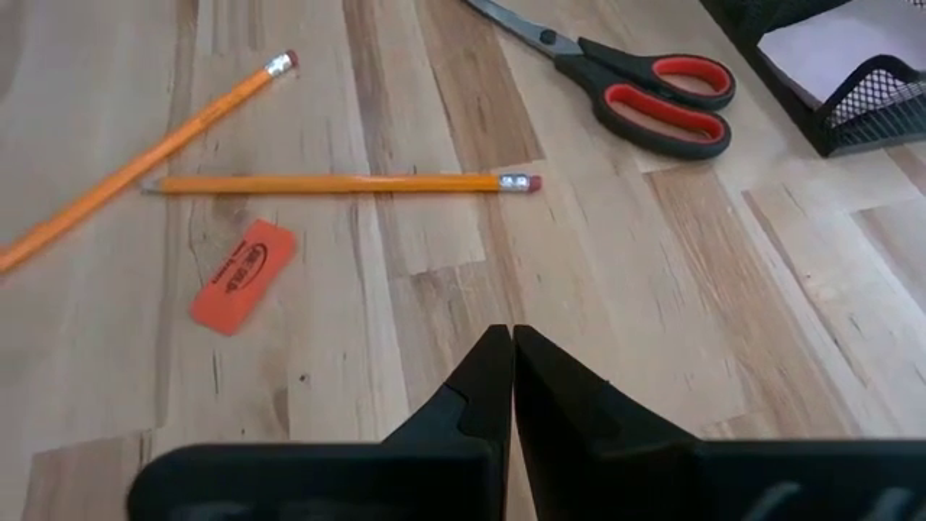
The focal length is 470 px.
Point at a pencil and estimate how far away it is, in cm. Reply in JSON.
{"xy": [525, 183], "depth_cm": 22.0}
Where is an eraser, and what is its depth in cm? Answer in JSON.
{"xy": [233, 291], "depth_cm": 19.1}
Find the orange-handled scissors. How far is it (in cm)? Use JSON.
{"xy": [622, 78], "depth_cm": 25.2}
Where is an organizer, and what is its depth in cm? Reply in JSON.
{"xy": [863, 122], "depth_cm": 22.9}
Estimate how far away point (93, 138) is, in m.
0.233
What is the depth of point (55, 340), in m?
0.183
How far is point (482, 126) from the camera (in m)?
0.243
